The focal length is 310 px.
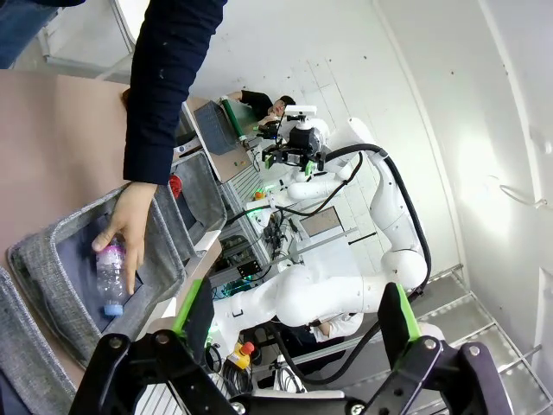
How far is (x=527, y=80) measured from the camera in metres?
1.257

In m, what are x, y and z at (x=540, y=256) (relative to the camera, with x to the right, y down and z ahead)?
(1.928, 0.322, 1.682)

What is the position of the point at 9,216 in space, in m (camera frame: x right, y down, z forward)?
(-0.387, 0.006, 0.334)

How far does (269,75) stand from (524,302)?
10.991ft

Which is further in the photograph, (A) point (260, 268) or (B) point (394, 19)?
(B) point (394, 19)

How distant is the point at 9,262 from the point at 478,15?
2418 mm

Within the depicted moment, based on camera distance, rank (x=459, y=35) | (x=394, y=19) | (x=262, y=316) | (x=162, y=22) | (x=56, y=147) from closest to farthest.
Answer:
(x=162, y=22) → (x=56, y=147) → (x=262, y=316) → (x=459, y=35) → (x=394, y=19)

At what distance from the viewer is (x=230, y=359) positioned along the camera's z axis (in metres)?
0.970

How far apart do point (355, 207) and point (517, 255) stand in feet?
5.855

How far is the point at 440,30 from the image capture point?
195.0 centimetres

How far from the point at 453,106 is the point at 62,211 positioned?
281.7cm

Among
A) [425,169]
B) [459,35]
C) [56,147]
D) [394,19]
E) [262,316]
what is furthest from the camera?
[425,169]

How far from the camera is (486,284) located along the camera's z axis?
8.901ft

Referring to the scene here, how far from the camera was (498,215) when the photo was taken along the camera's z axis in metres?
2.173

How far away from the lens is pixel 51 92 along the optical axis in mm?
480

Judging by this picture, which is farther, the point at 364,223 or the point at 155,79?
the point at 364,223

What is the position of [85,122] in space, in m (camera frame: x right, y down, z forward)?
(-0.414, -0.194, 0.571)

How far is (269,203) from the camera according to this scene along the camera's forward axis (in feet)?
6.360

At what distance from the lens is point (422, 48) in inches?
93.11

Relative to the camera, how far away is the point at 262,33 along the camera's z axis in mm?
2982

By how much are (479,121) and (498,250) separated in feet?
3.831

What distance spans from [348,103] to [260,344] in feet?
8.488

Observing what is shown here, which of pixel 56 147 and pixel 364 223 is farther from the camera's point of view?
pixel 364 223
